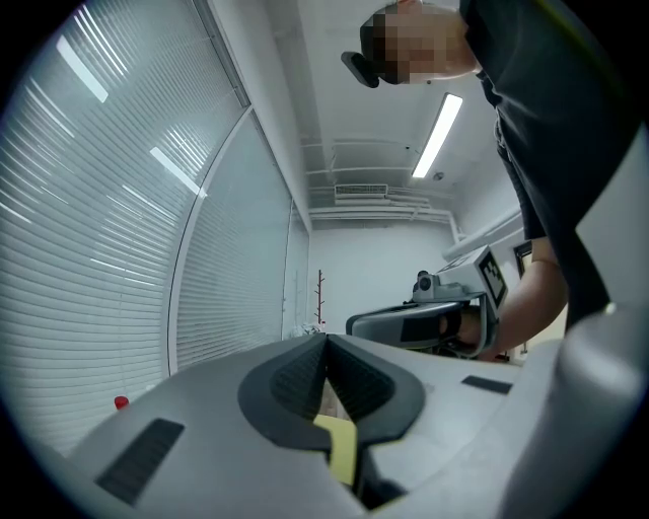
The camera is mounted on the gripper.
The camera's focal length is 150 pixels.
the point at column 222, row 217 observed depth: 69 cm
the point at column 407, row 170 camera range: 241 cm
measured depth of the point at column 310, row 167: 261 cm
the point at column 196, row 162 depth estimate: 47 cm
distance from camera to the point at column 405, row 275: 281 cm
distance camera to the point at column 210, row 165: 56 cm
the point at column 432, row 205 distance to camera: 277 cm
